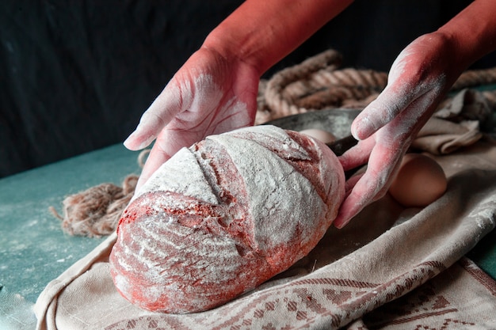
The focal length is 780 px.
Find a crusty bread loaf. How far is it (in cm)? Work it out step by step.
Pixel: (224, 218)
Edges: (115, 283), (333, 155)
Size in the image = sqrt((333 - 115)**2 + (283 - 155)**2) = 253 px
Actual size ~ 20.9 cm
Distance from the camera = focal length * actual size / size in the image = 780 * 20.9 / 253 = 64.4 cm
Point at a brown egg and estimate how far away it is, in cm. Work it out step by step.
Pixel: (418, 181)
Edges: (396, 199), (439, 165)
Size in the image = sqrt((439 - 396)**2 + (199 - 165)**2) = 55 px
Actual size ~ 5.5 cm
Distance from the camera = focal length * actual size / size in the image = 780 * 5.5 / 55 = 78.0 cm
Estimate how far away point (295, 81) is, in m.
1.139
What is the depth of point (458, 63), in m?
0.719
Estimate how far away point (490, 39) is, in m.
0.743
